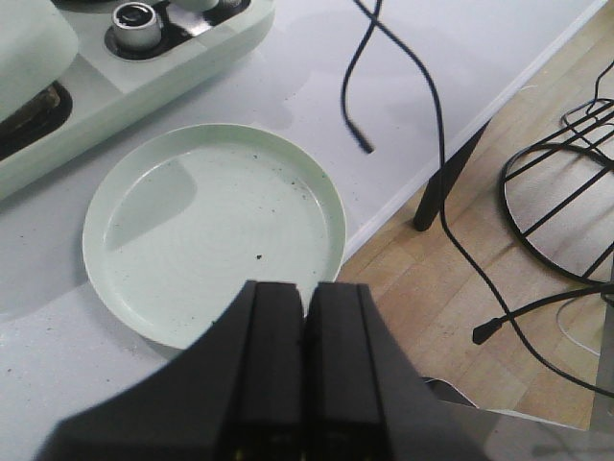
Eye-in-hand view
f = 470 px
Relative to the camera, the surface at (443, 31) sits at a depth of 51.1 cm.
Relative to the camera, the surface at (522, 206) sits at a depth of 136.6 cm.
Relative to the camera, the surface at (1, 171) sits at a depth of 30.4 cm.
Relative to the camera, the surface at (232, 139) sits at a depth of 38.8 cm.
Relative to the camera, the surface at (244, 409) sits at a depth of 7.3 cm.
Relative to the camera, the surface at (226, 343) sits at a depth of 8.6 cm.
